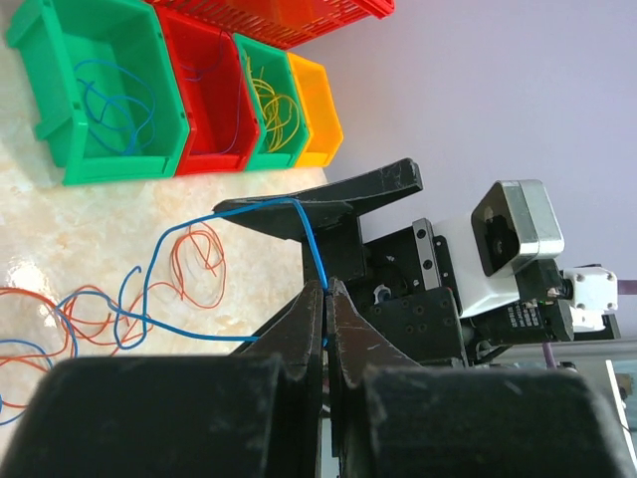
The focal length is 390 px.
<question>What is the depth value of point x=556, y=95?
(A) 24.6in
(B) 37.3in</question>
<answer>(A)</answer>
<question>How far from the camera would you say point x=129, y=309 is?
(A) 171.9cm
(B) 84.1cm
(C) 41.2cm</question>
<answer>(C)</answer>
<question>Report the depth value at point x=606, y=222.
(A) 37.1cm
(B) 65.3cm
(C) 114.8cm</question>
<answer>(B)</answer>
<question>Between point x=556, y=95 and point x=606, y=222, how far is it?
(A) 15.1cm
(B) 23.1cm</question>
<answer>(B)</answer>
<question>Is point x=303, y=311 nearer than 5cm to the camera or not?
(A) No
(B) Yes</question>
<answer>(A)</answer>
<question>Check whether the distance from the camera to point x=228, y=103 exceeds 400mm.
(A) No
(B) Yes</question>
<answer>(B)</answer>
